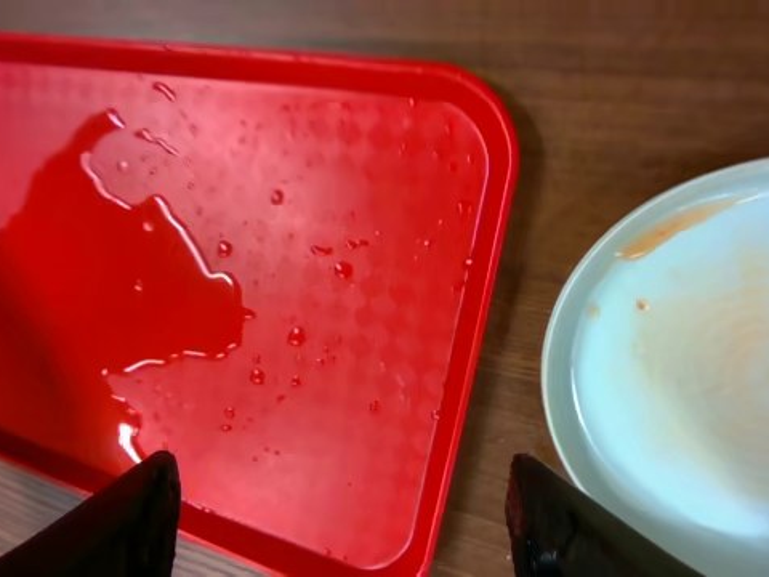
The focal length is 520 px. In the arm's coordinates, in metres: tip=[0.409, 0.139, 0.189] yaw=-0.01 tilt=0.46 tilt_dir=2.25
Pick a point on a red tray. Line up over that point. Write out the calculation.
Red tray: at (213, 213)
Where the gripper would land: (451, 326)
Error right in the picture ≈ -0.143 m
Error up in the picture ≈ 0.061 m
Picture right, in the arm's axes = (cos(yaw), sin(yaw)) = (cos(-0.01), sin(-0.01)) = (1.000, -0.010)
Picture up, in the arm's axes = (-sin(yaw), cos(yaw)) = (0.010, 1.000)
Move = error right * picture right + error up * picture up = -0.143 * (1.000, -0.010) + 0.061 * (0.010, 1.000) = (-0.142, 0.062) m
Goal = tip + move = (0.409, 0.139) + (-0.142, 0.062) = (0.267, 0.201) m
Length of the move = sqrt((-0.142)^2 + 0.062^2) = 0.155 m
Already lined up (within 0.02 m)? 0.155 >= 0.02, so no
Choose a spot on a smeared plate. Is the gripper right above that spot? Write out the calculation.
Smeared plate: at (702, 345)
Where the gripper would land: (451, 326)
Error right in the picture ≈ 0.113 m
Error up in the picture ≈ -0.003 m
Picture right, in the arm's axes = (cos(yaw), sin(yaw)) = (cos(-0.01), sin(-0.01)) = (1.000, -0.010)
Picture up, in the arm's axes = (-sin(yaw), cos(yaw)) = (0.010, 1.000)
Move = error right * picture right + error up * picture up = 0.113 * (1.000, -0.010) + (-0.003) * (0.010, 1.000) = (0.113, -0.004) m
Goal = tip + move = (0.409, 0.139) + (0.113, -0.004) = (0.522, 0.135) m
Length of the move = sqrt(0.113^2 + (-0.004)^2) = 0.113 m
Lined up (within 0.02 m)? 0.113 >= 0.02, so no
